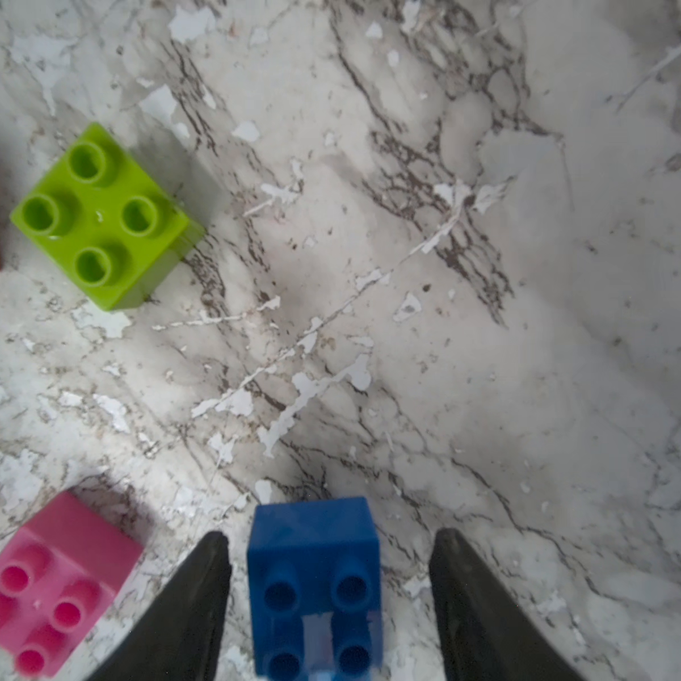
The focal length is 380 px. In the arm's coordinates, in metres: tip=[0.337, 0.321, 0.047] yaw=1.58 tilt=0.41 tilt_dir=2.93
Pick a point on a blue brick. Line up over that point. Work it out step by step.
Blue brick: pixel (312, 567)
Going straight down, the gripper lands at: (323, 556)
Gap right in the picture ≈ -0.003 m
Gap up in the picture ≈ 0.001 m
Picture right, in the arm's axes = (cos(yaw), sin(yaw)) = (cos(1.58), sin(1.58)) = (-0.009, 1.000)
Picture up, in the arm's axes = (-sin(yaw), cos(yaw)) = (-1.000, -0.009)
Move = gap right × picture right + gap up × picture up = -0.003 × (-0.009, 1.000) + 0.001 × (-1.000, -0.009) = (-0.001, -0.003) m
Goal = tip + move = (0.337, 0.321) + (-0.001, -0.003) = (0.336, 0.318) m
Distance to move = √((-0.001)² + (-0.003)²) = 0.003 m
Already lined up (within 0.02 m)? 0.003 < 0.02, so yes
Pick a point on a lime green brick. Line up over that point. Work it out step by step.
Lime green brick: pixel (101, 216)
Going straight down, the gripper lands at: (323, 556)
Gap right in the picture ≈ -0.056 m
Gap up in the picture ≈ 0.079 m
Picture right, in the arm's axes = (cos(yaw), sin(yaw)) = (cos(1.58), sin(1.58)) = (-0.009, 1.000)
Picture up, in the arm's axes = (-sin(yaw), cos(yaw)) = (-1.000, -0.009)
Move = gap right × picture right + gap up × picture up = -0.056 × (-0.009, 1.000) + 0.079 × (-1.000, -0.009) = (-0.078, -0.057) m
Goal = tip + move = (0.337, 0.321) + (-0.078, -0.057) = (0.259, 0.264) m
Distance to move = √((-0.078)² + (-0.057)²) = 0.097 m
Already lined up (within 0.02 m)? 0.097 ≥ 0.02, so no
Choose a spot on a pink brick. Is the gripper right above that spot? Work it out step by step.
Pink brick: pixel (47, 583)
Going straight down, the gripper lands at: (323, 556)
Gap right in the picture ≈ -0.075 m
Gap up in the picture ≈ -0.014 m
Picture right, in the arm's axes = (cos(yaw), sin(yaw)) = (cos(1.58), sin(1.58)) = (-0.009, 1.000)
Picture up, in the arm's axes = (-sin(yaw), cos(yaw)) = (-1.000, -0.009)
Move = gap right × picture right + gap up × picture up = -0.075 × (-0.009, 1.000) + (-0.014) × (-1.000, -0.009) = (0.015, -0.075) m
Goal = tip + move = (0.337, 0.321) + (0.015, -0.075) = (0.352, 0.246) m
Distance to move = √(0.015² + (-0.075)²) = 0.076 m
Lined up (within 0.02 m)? 0.076 ≥ 0.02, so no
